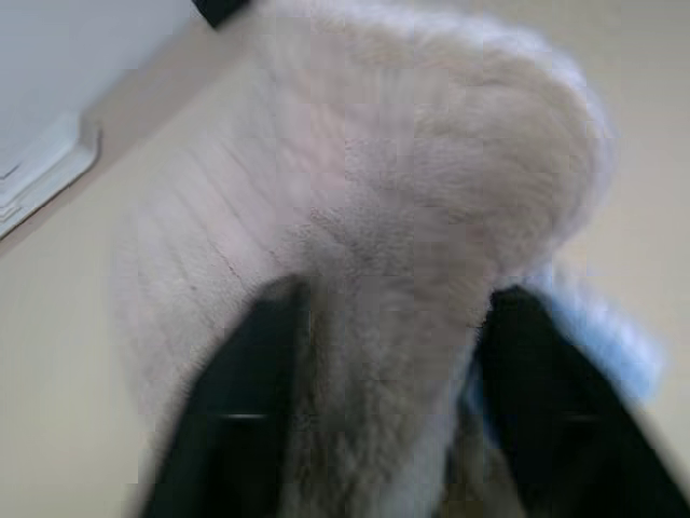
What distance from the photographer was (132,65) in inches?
20.35

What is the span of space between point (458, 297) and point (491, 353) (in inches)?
0.44

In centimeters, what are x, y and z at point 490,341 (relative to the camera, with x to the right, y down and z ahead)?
(2.6, 1.4, 7.4)

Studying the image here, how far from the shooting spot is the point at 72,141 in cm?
41.0

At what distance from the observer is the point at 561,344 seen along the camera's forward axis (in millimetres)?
73

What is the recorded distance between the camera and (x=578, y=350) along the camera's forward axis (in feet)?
0.237

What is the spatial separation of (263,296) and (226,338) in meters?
0.010

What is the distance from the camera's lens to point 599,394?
0.221 feet

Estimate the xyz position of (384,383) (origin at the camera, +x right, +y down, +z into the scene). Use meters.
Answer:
(0.008, 0.022, 0.076)

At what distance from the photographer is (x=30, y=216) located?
41.1 centimetres

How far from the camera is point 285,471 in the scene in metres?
0.070

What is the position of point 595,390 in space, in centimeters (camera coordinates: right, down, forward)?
(4.1, 2.1, 6.8)

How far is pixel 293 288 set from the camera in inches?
3.06

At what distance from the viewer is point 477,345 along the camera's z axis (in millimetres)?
74
